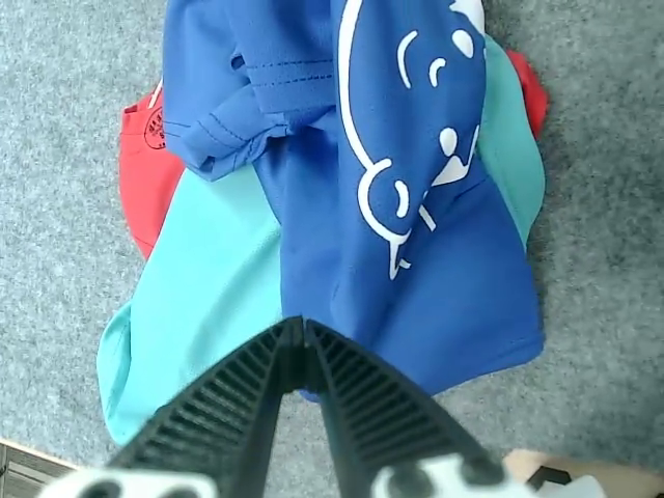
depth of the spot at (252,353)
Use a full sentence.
The spot at (252,353) appears at a camera distance of 4.3 inches.
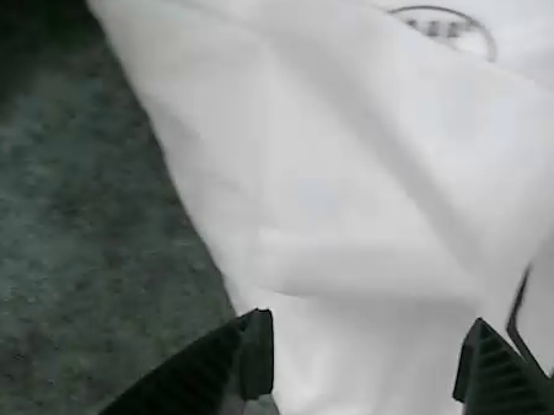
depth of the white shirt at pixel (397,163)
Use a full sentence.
The white shirt at pixel (397,163) appears at a camera distance of 6.1 inches.
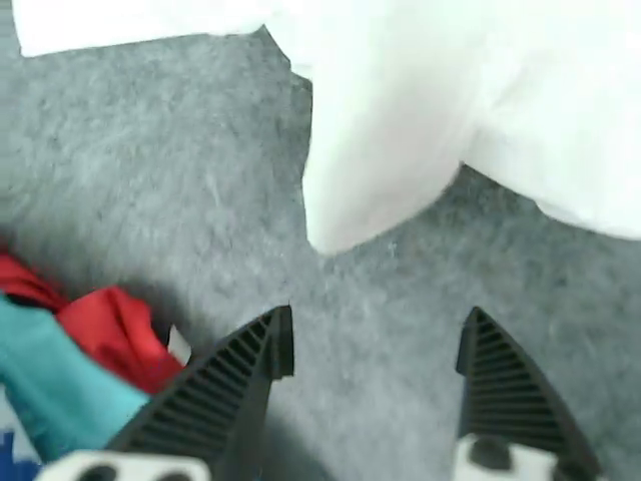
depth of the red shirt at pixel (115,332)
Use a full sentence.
The red shirt at pixel (115,332) appears at a camera distance of 7.0 inches.
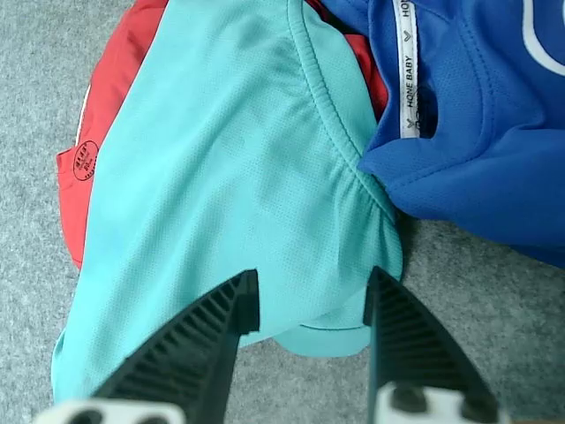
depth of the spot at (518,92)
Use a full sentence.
The spot at (518,92) appears at a camera distance of 6.1 inches.
